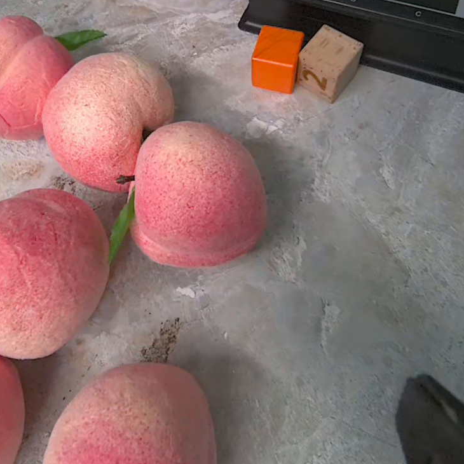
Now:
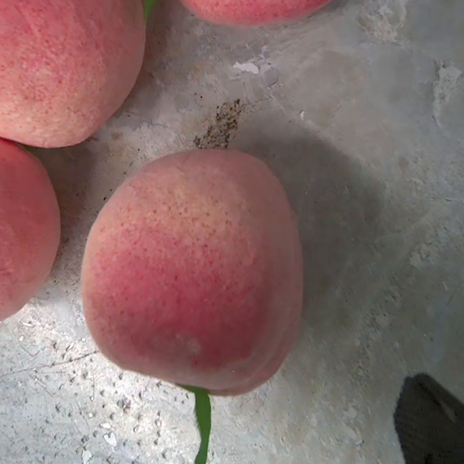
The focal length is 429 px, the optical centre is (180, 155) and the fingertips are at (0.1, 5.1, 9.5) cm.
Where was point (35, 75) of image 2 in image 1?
[23, 314]
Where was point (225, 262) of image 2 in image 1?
[152, 452]
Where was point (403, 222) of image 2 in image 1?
[300, 436]
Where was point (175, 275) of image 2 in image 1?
[116, 460]
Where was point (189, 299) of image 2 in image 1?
out of view
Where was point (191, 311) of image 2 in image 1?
out of view
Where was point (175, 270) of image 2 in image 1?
[117, 456]
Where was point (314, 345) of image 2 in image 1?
out of view
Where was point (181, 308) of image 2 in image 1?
out of view
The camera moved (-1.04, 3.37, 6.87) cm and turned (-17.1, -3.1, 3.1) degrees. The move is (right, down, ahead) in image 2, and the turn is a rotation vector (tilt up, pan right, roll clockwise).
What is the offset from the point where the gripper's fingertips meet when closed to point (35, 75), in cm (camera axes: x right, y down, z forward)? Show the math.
In image 1: (23, 314)
Lens distortion: small, but non-square pixels can throw off triangulation
Depth by eye ~ 13.8 cm
Right of the camera ~ -4.7 cm
Down from the camera ~ -2.4 cm
From the fingertips = (right, down, depth) - fingertips = (-4.7, -2.4, 13.8) - (0.1, 5.1, 9.5) = (-4.8, -7.5, 4.3) cm
Between the fingers? no
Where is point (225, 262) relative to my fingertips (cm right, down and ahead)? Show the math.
In image 1: (152, 452)
Lens distortion: small, but non-square pixels can throw off triangulation
Depth by eye ~ 12.2 cm
Right of the camera ~ 1.3 cm
Down from the camera ~ 2.8 cm
From the fingertips = (right, down, depth) - fingertips = (1.3, 2.8, 12.2) - (0.1, 5.1, 9.5) = (1.2, -2.3, 2.7) cm
Between the fingers? no
